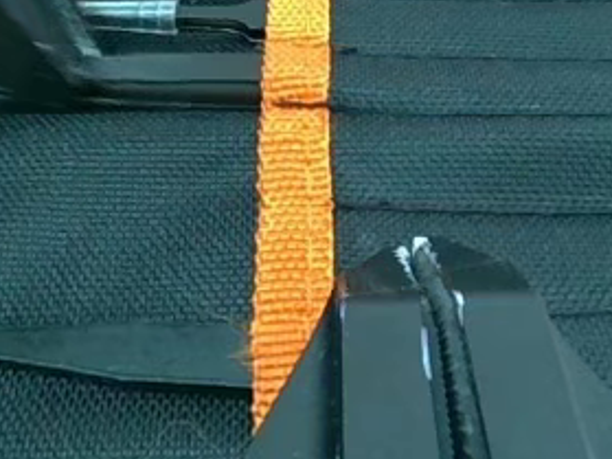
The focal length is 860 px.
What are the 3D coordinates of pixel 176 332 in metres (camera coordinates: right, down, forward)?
(-0.015, 0.012, 0.106)

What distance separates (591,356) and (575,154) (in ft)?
0.09

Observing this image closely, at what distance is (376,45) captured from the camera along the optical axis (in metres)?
0.13

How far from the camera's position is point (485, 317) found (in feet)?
0.25

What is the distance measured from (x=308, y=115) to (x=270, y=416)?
63 millimetres

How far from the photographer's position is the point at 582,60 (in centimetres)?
12.8

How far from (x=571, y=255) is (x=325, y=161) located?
35mm

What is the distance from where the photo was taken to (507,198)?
4.52 inches

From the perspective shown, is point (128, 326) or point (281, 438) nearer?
point (281, 438)

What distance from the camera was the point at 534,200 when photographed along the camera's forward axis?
4.50 inches

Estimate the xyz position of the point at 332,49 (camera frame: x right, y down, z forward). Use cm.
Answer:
(0.4, -2.7, 13.1)

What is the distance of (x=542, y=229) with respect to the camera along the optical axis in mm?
113

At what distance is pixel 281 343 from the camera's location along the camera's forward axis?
0.10 m

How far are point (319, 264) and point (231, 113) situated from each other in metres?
0.03

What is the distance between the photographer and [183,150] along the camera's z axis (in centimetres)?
12.3

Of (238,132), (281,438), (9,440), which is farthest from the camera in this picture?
(238,132)

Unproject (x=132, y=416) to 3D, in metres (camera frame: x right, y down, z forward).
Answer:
(-0.020, 0.022, 0.103)

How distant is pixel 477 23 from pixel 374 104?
2.5 cm

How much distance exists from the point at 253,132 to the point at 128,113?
0.02m

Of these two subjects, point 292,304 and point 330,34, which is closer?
point 292,304

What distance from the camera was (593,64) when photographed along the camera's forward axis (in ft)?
0.42

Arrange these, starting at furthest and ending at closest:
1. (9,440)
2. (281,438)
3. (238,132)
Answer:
(238,132)
(9,440)
(281,438)

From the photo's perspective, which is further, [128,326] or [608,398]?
[128,326]
